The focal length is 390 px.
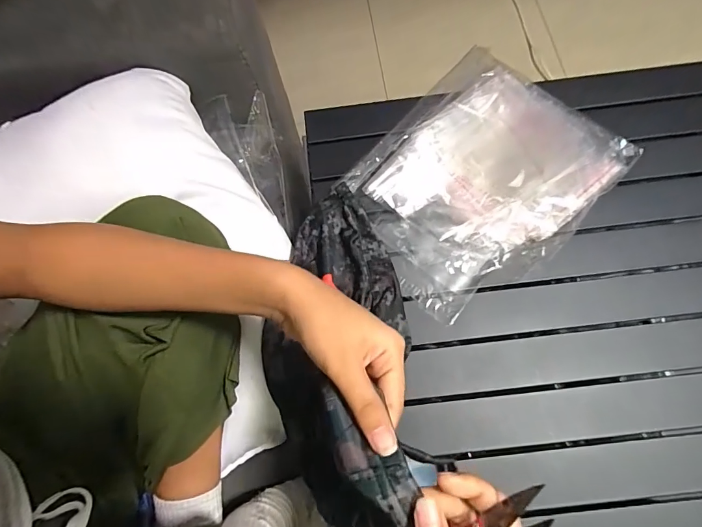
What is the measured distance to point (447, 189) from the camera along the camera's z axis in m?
0.485

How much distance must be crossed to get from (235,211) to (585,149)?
446mm

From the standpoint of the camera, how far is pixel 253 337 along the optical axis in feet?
1.417

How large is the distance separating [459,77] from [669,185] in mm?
303

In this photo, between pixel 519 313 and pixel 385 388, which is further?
pixel 519 313

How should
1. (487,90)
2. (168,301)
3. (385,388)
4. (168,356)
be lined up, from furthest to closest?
(487,90), (168,356), (168,301), (385,388)

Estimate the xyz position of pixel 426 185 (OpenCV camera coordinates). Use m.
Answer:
(0.095, -0.099, 0.487)

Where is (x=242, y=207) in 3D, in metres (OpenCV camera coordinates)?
(-0.127, -0.066, 0.454)

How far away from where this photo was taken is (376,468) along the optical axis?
218 millimetres

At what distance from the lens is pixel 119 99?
1.395 ft

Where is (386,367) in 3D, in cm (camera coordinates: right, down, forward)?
(2.2, 6.5, 24.4)

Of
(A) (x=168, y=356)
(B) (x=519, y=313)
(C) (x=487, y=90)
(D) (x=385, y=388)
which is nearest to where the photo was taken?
(D) (x=385, y=388)

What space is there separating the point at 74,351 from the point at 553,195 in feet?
1.787

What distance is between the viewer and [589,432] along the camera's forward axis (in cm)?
40.9

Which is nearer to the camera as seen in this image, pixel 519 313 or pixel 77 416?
pixel 77 416

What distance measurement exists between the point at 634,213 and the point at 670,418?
0.773 feet

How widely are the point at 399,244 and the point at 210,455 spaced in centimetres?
32.9

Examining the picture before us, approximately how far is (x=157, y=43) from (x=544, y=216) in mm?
495

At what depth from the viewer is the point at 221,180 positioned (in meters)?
0.448

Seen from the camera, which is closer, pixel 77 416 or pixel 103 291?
pixel 103 291

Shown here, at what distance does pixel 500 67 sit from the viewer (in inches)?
20.90

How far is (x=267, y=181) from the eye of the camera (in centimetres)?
58.4

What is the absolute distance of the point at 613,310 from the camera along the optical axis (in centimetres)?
44.7
